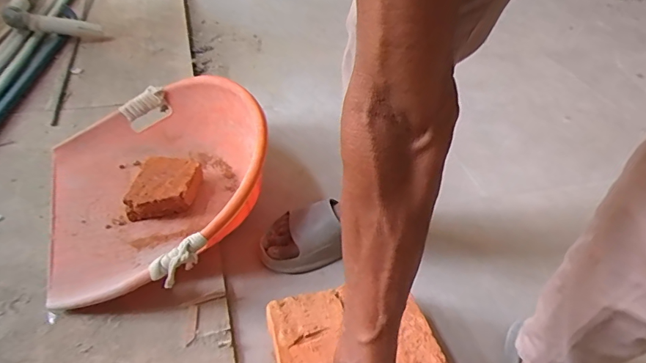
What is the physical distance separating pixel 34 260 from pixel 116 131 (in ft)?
0.958

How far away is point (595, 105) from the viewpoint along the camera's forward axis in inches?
47.69

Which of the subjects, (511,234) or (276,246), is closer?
(276,246)

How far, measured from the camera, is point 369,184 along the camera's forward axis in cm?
29.8

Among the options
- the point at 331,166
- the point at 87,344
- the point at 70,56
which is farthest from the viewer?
the point at 70,56

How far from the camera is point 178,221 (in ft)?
2.421

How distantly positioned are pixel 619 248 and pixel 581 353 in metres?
0.147

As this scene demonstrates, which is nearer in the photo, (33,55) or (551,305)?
(551,305)

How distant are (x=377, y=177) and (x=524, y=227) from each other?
0.680 m

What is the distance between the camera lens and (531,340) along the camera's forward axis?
520 mm

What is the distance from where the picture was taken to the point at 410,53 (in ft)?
0.804

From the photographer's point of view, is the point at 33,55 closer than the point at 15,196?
No

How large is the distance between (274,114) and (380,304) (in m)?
0.743

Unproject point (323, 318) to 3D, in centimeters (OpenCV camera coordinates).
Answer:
(0.1, 17.5, 54.5)

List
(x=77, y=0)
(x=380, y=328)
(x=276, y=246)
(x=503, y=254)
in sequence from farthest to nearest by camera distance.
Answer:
1. (x=77, y=0)
2. (x=503, y=254)
3. (x=276, y=246)
4. (x=380, y=328)

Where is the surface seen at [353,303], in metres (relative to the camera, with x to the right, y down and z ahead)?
(0.025, 0.100, 0.351)

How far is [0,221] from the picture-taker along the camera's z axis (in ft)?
2.307

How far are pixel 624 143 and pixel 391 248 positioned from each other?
1.084 metres

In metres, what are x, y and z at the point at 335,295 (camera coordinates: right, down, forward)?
(0.017, 0.153, 0.572)

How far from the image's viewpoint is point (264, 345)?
617mm

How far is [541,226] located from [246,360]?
634 millimetres

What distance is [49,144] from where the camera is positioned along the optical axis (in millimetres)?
849

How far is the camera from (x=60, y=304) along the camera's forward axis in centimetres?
59.5
